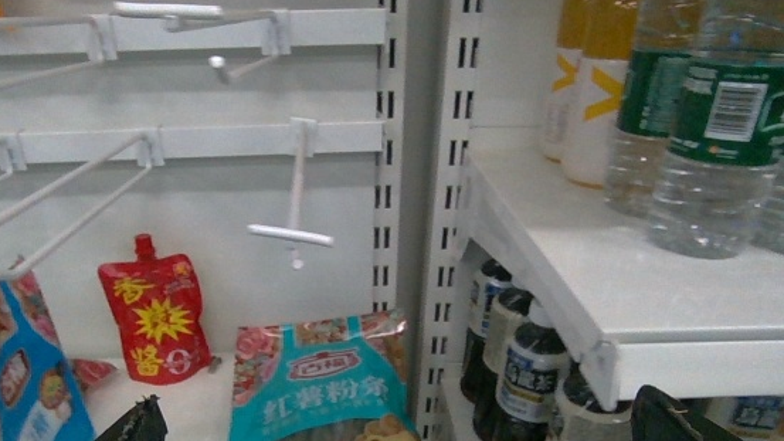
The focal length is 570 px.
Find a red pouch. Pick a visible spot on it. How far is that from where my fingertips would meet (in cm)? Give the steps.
Where the fingertips would meet: pixel (391, 425), depth ≈ 10.0 cm
Red pouch: pixel (152, 292), depth ≈ 59.5 cm
Ahead = object depth - fingertip depth = 59.5 - 10.0 = 49.5 cm
Right of the fingertips ≈ -20.6 cm
Down from the fingertips ≈ -2.7 cm
Distance = sqrt(ahead^2 + right^2 + down^2) = sqrt(49.5^2 + (-20.6)^2 + (-2.7)^2) = 53.7 cm
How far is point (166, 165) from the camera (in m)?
0.574
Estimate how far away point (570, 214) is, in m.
0.431
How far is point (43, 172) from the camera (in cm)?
56.6
